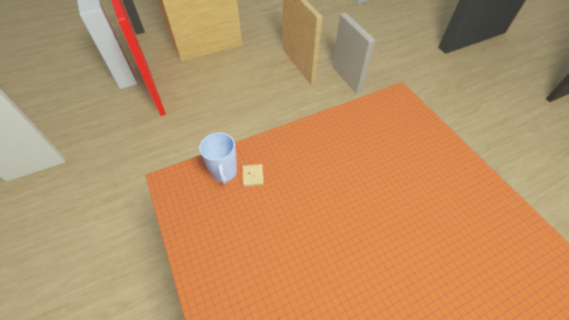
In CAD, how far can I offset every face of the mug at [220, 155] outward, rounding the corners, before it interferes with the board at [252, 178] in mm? about 20 mm
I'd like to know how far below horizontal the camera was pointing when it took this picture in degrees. about 55 deg
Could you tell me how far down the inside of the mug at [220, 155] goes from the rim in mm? about 127 mm
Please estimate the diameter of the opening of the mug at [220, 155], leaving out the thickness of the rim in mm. about 94 mm
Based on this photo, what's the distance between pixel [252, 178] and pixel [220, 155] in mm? about 125 mm
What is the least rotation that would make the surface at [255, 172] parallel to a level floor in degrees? about 2 deg
